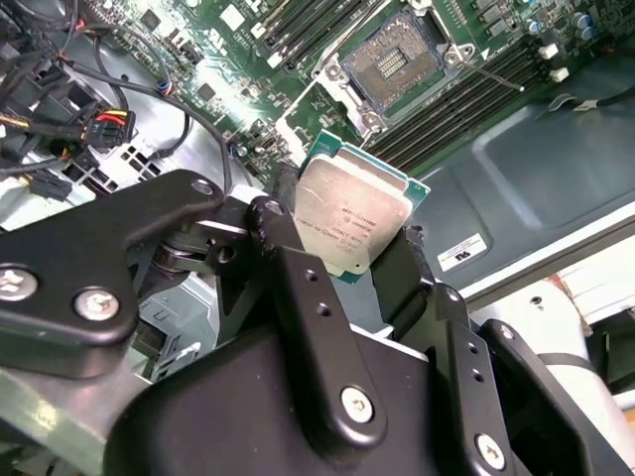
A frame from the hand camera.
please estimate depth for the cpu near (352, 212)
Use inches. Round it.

Maybe 6 inches.

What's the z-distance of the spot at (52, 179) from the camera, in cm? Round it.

About 25 centimetres.

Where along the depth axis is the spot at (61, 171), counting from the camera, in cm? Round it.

Its depth is about 26 centimetres.

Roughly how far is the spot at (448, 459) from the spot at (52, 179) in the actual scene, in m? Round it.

The distance is about 0.27 metres.

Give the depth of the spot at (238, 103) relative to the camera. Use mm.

Roughly 305 millimetres.

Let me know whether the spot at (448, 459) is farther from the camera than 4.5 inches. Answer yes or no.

No

